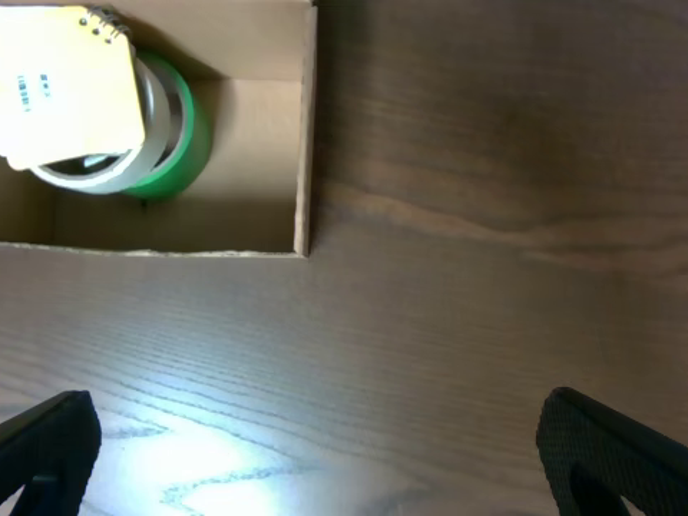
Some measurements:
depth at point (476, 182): 34.5 centimetres.
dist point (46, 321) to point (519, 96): 38.4 centimetres.
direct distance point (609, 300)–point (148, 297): 33.5 centimetres.
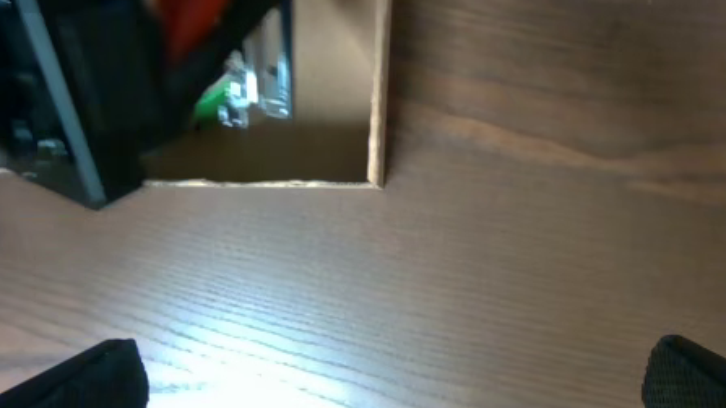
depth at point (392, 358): 33.8 centimetres.
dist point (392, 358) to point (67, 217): 22.9 centimetres.
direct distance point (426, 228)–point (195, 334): 16.3 centimetres.
